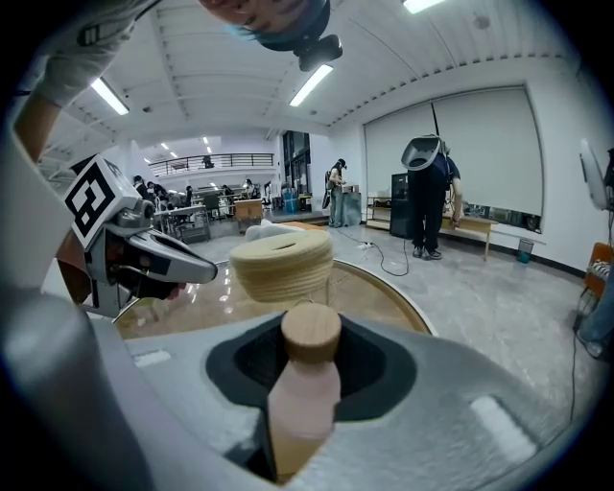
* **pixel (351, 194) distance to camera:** 3.44 m.
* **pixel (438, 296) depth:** 0.79 m.
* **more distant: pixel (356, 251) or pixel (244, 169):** Pixel (244, 169).
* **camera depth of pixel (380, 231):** 2.85 m.
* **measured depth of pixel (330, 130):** 3.91 m.
